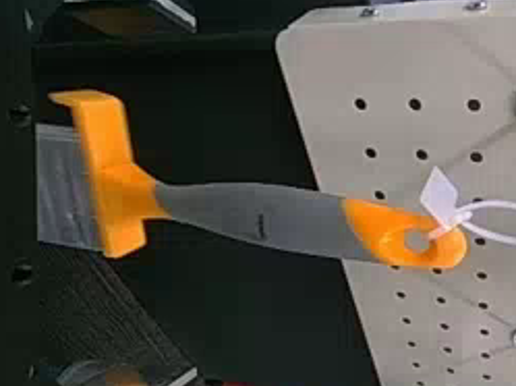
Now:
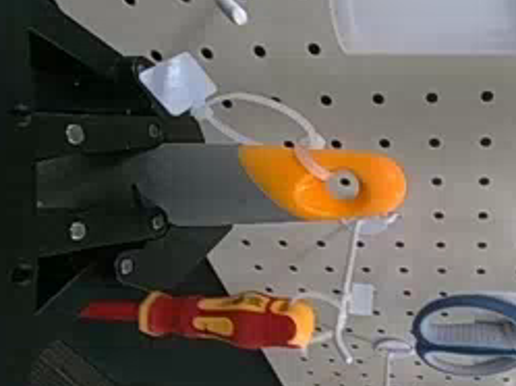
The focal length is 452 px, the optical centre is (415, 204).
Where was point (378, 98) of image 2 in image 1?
out of view
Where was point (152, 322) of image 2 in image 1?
out of view
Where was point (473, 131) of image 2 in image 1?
out of view
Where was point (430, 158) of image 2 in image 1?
out of view
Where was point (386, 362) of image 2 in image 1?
out of view
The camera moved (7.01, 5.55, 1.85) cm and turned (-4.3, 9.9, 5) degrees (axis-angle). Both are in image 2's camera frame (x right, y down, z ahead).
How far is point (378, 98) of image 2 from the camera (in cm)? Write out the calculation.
Match in image 1: out of view, so can't triangulate
Depth ~ 24.3 cm
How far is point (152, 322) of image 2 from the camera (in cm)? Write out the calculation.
Match in image 1: out of view, so can't triangulate
Depth ~ 25.4 cm
